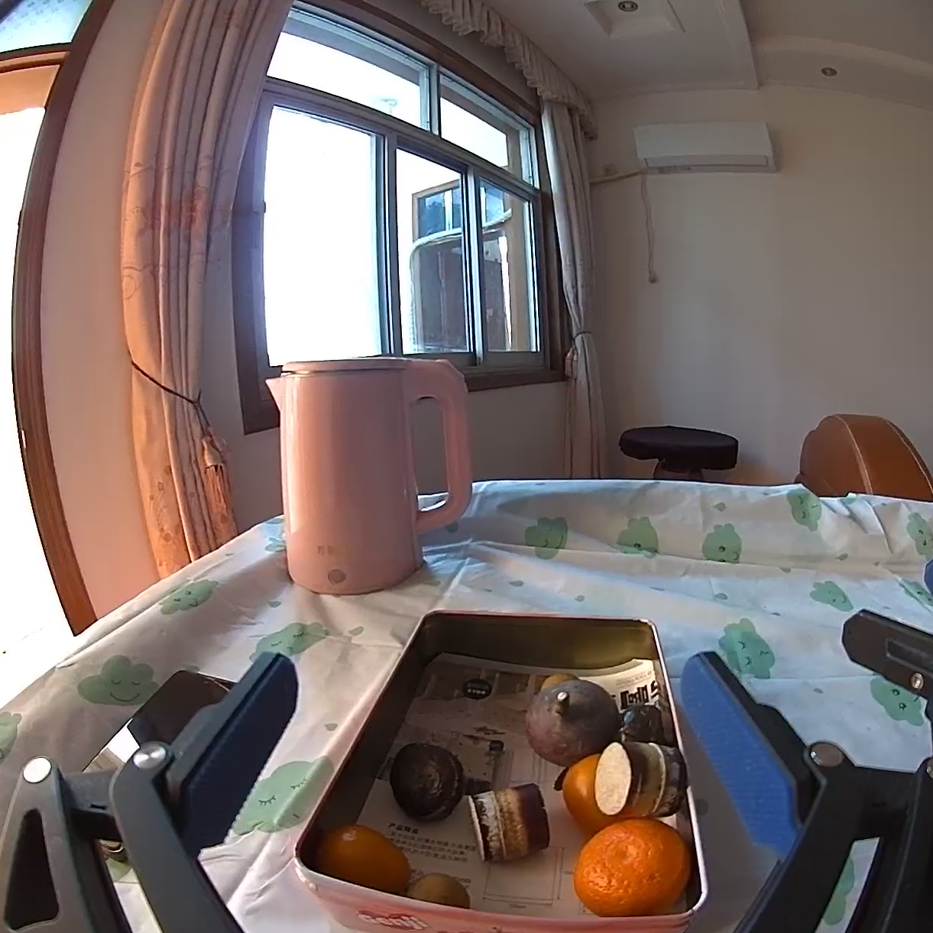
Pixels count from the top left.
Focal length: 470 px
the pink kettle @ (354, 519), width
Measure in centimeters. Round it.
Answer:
18 cm.
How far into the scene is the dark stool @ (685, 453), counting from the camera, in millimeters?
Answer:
1956 mm.
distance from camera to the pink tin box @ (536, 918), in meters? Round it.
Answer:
0.11 m.
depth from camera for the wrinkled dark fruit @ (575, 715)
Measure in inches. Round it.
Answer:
8 in.
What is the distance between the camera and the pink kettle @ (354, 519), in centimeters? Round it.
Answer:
41 cm.
